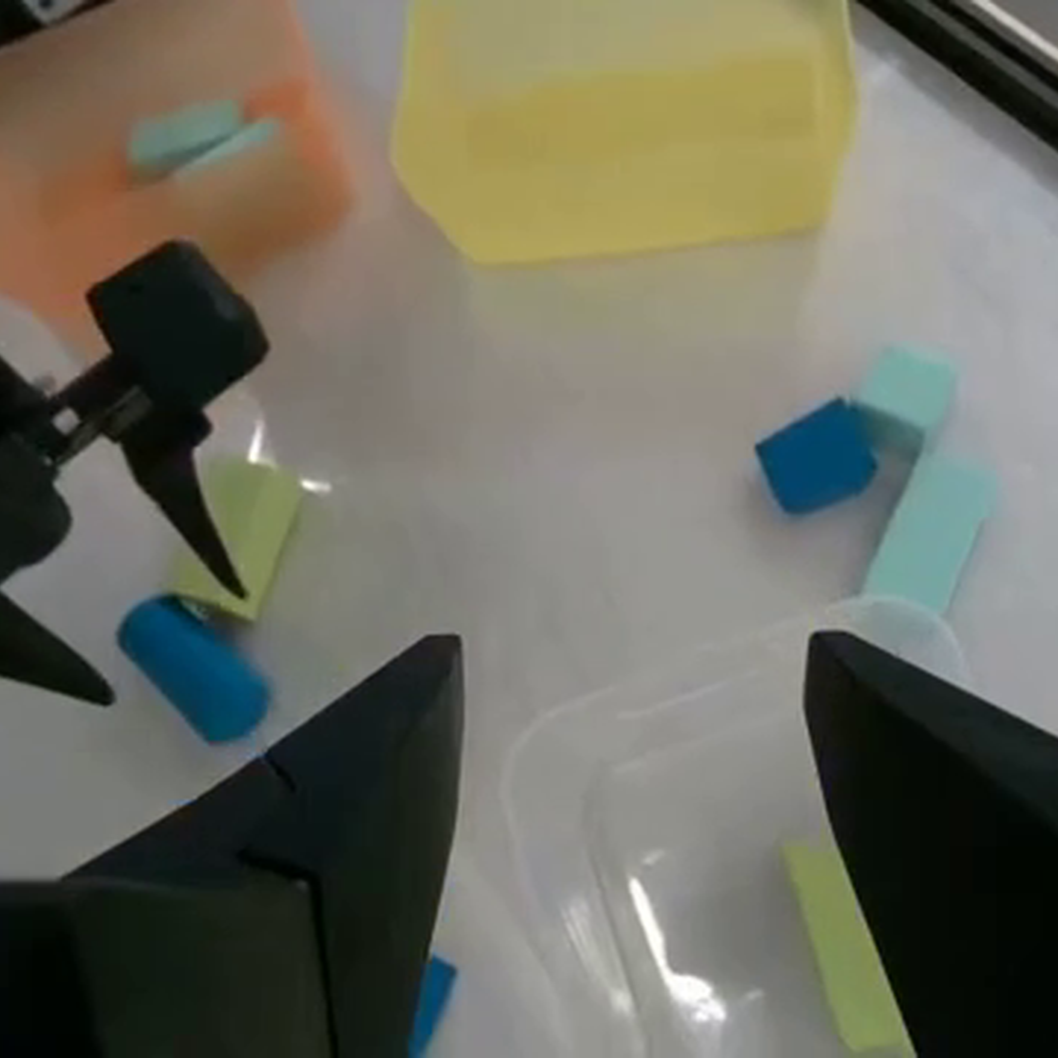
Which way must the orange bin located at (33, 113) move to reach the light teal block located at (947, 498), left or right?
right
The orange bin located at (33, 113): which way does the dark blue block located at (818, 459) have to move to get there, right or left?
left
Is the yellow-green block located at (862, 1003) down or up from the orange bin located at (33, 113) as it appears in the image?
down
